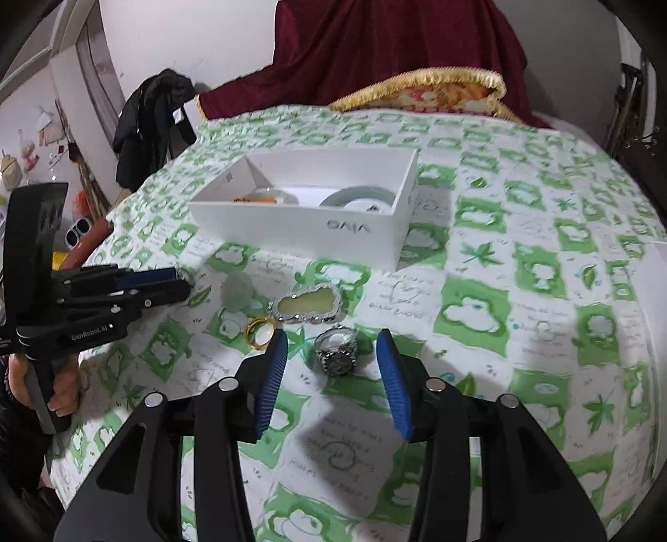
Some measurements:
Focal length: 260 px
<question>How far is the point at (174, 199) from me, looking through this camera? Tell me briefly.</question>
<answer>Along the camera's viewing axis, the point at (174, 199) is 32.7 cm out.</answer>
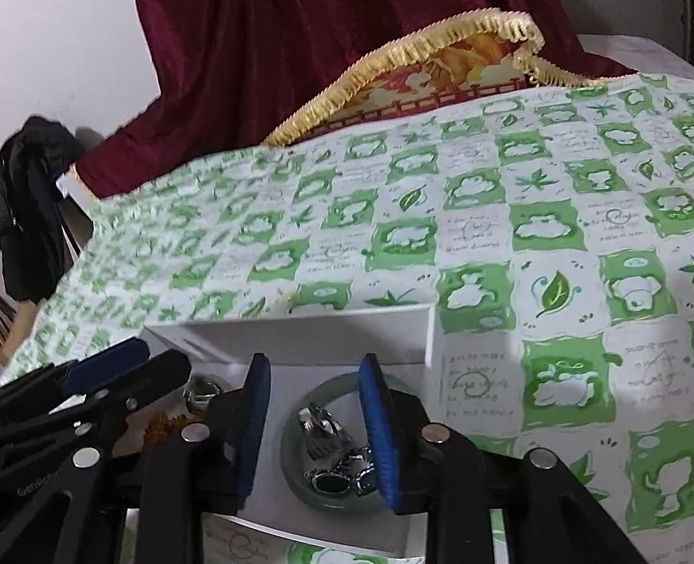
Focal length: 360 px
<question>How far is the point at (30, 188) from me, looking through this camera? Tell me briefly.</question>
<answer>Along the camera's viewing axis, the point at (30, 188) is 69.4 cm out.</answer>
